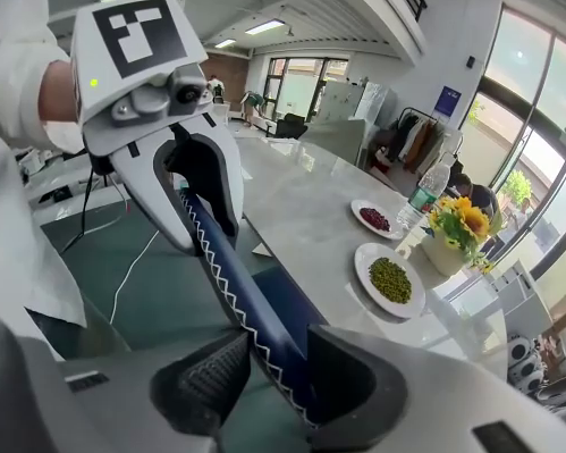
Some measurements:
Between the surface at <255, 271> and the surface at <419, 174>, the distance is 276.2 cm.
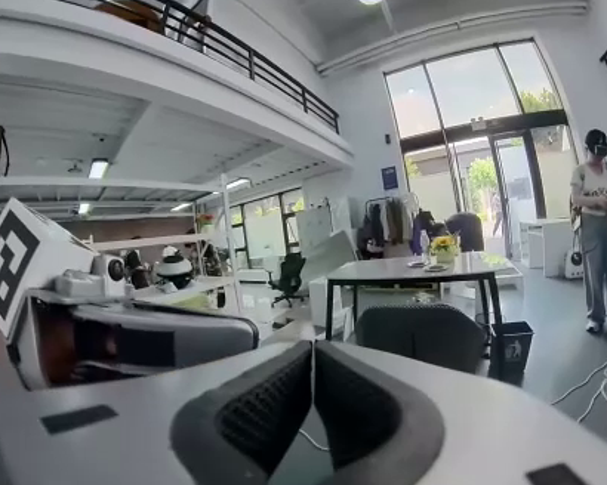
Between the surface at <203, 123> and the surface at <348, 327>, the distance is 297.5 cm.
